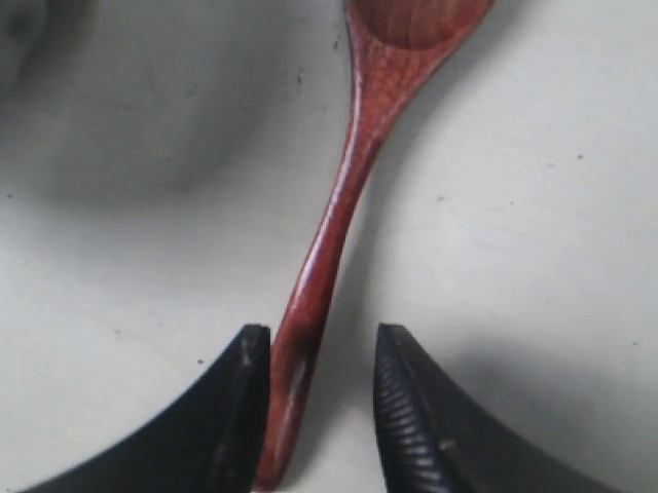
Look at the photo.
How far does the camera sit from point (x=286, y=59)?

About 14.3 centimeters.

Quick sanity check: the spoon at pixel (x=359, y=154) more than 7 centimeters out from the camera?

Yes.

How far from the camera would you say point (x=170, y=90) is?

About 14.6 centimeters.

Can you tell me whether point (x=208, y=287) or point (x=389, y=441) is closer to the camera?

Point (x=389, y=441).

